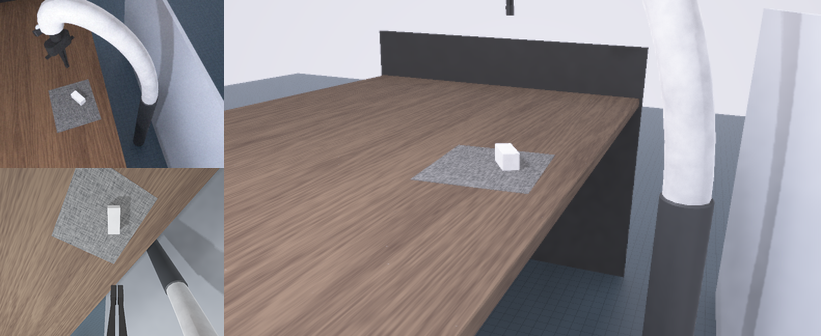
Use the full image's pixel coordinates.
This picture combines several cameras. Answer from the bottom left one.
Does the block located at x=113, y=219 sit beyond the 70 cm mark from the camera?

no

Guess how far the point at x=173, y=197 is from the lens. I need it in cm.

about 38.8 cm

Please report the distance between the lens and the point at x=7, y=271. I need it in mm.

about 514 mm

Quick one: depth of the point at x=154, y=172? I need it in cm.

about 35.9 cm

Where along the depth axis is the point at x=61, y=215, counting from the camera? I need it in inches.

about 16.2 in

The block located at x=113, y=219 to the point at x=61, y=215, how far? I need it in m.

about 0.158 m

